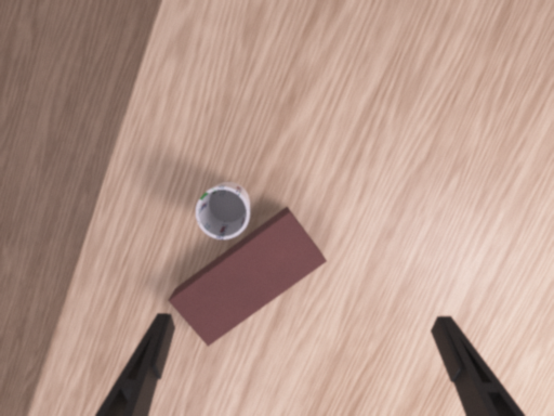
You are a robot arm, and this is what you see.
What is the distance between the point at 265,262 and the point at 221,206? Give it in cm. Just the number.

6.7

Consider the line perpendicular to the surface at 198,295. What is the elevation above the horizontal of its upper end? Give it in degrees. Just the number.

90

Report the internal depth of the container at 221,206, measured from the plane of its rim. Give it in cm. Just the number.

4.9

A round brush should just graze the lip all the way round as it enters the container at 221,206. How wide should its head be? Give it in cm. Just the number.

3.8

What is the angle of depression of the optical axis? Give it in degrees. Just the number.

80

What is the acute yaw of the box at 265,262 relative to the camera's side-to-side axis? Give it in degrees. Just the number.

36

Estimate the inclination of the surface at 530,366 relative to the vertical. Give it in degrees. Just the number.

90

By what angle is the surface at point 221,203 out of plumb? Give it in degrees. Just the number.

90

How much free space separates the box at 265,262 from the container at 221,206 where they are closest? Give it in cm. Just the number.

1.5

